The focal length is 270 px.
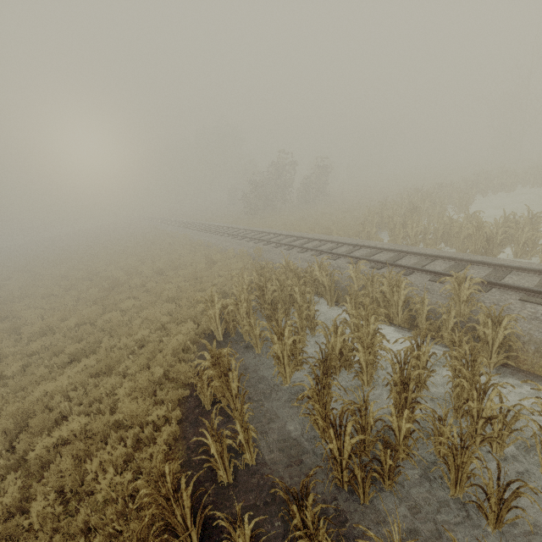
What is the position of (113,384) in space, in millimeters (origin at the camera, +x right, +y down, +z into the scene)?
(-4508, 3245, 7777)

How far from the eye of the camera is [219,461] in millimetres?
4797

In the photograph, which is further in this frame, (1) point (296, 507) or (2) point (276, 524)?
(2) point (276, 524)

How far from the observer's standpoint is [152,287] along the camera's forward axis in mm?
14492

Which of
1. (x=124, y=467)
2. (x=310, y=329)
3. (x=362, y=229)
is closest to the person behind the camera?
(x=124, y=467)

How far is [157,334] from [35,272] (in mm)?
21255

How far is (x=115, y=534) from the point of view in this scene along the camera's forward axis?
4426 millimetres

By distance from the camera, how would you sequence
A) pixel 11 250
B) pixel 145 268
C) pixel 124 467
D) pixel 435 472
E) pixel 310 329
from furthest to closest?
pixel 11 250 → pixel 145 268 → pixel 310 329 → pixel 124 467 → pixel 435 472

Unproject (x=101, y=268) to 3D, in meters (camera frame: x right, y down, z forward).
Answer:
(-12.90, -0.23, 20.59)

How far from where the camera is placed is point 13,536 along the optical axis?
183 inches

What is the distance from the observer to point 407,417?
208 inches

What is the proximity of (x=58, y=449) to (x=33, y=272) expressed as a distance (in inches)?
972

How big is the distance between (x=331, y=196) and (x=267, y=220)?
606 inches

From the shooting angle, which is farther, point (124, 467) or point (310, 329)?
point (310, 329)

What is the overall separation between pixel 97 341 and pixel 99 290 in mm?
7576

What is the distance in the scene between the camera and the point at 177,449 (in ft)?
19.0

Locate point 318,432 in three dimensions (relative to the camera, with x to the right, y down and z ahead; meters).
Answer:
(0.91, 3.11, 5.23)

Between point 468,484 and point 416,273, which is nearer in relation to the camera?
point 468,484

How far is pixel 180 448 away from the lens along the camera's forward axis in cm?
580

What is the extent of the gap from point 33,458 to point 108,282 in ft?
42.0
